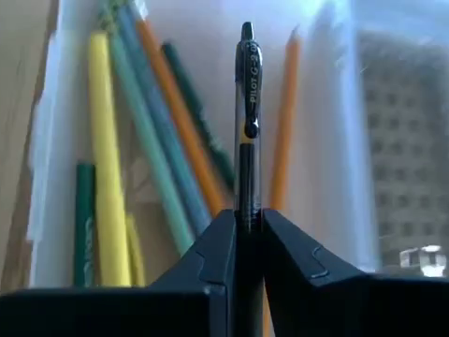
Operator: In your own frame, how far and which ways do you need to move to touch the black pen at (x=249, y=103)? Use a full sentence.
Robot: The fingertips will meet the black pen at (x=249, y=103) after a gripper-frame move of 0 millimeters to the right, 41 millimeters up and 4 millimeters forward.
